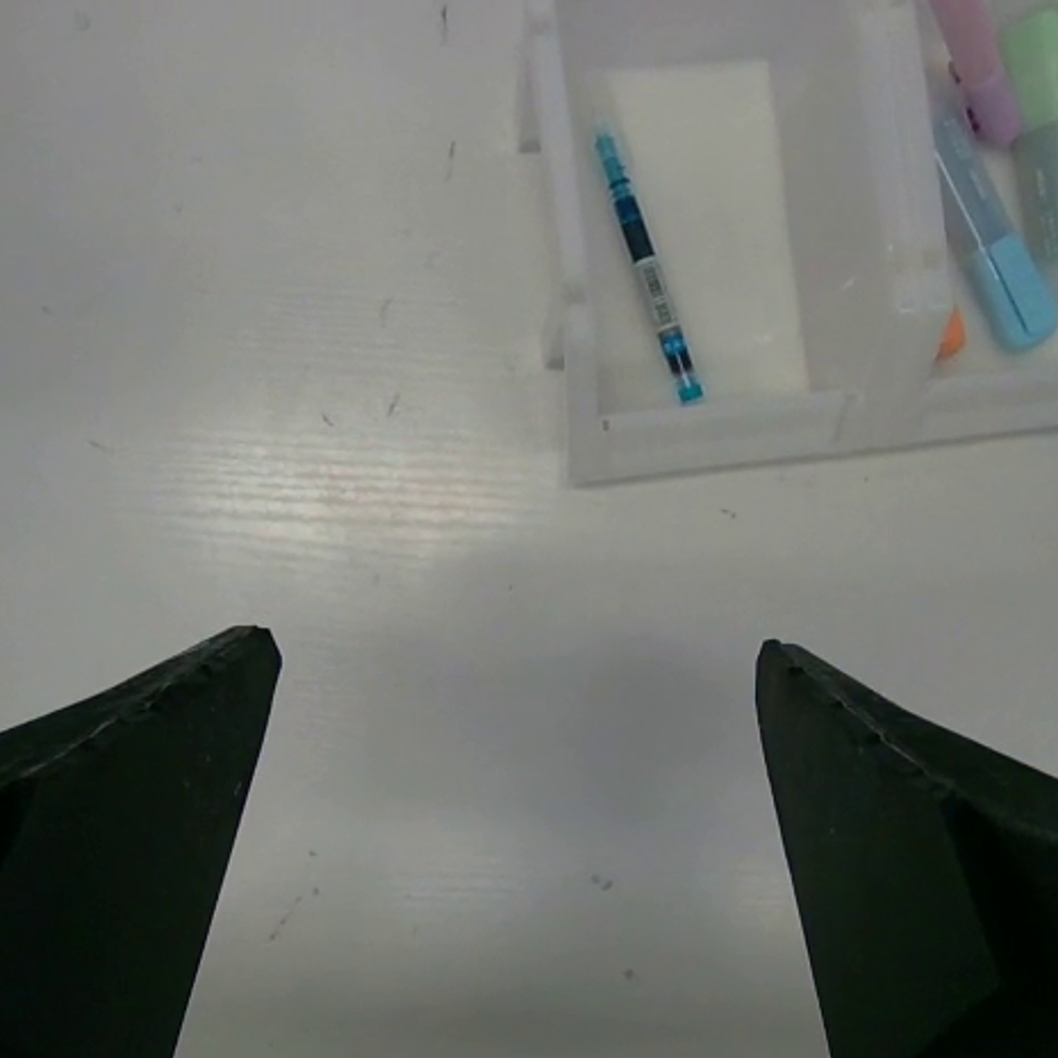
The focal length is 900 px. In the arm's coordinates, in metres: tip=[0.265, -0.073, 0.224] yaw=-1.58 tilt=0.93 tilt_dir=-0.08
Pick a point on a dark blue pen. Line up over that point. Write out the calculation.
Dark blue pen: pixel (624, 199)
Spot straight below the gripper: (479, 616)
Gap right in the picture ≈ 0.054 m
Gap up in the picture ≈ 0.168 m
Picture right, in the arm's axes = (cos(yaw), sin(yaw)) = (cos(-1.58), sin(-1.58)) = (-0.009, -1.000)
Picture up, in the arm's axes = (-sin(yaw), cos(yaw)) = (1.000, -0.009)
Move = gap right · picture right + gap up · picture up = 0.054 · (-0.009, -1.000) + 0.168 · (1.000, -0.009) = (0.168, -0.056) m
Target = tip + move = (0.265, -0.073) + (0.168, -0.056) = (0.433, -0.129) m
Length of the move = √(0.168² + (-0.056)²) = 0.177 m
Already lined up (within 0.02 m)? 0.177 ≥ 0.02, so no
